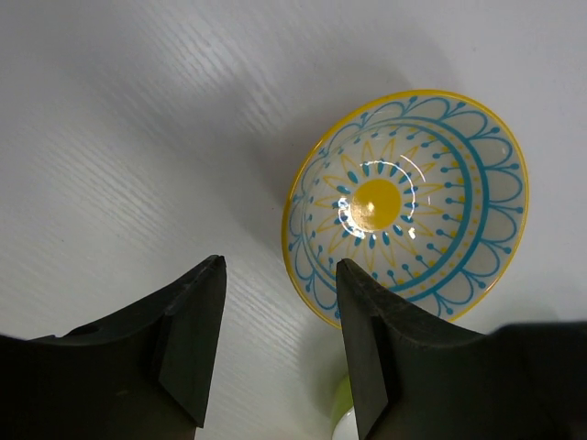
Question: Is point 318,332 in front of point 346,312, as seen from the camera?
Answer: No.

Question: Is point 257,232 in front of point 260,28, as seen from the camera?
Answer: No.

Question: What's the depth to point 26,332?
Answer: It's 7.9 in away.

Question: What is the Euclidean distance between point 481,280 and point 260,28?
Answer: 6.8 in or so.

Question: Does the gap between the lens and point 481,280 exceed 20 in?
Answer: No.

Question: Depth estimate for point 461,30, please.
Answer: Around 7.7 in.

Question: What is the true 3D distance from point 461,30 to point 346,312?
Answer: 6.7 in

